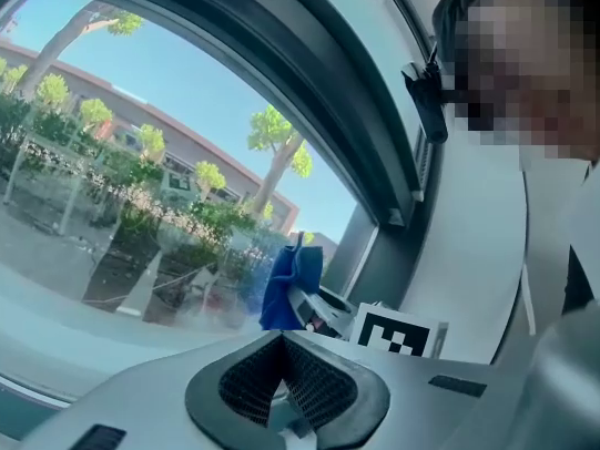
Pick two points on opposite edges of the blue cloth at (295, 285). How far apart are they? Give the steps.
Real size ≈ 7.0 cm
Edges: (270, 277), (317, 292)
Apparent size = sqrt((317 - 270)^2 + (292 - 277)^2) = 49 px
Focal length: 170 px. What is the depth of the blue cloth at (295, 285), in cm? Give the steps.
Distance = focal length * real size / apparent size = 170 * 7.0 / 49 = 24.3 cm
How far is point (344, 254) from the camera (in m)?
0.427
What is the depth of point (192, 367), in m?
0.060
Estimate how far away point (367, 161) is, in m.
0.250
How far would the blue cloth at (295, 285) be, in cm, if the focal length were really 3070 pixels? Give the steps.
Distance = focal length * real size / apparent size = 3070 * 7.0 / 49 = 438.6 cm
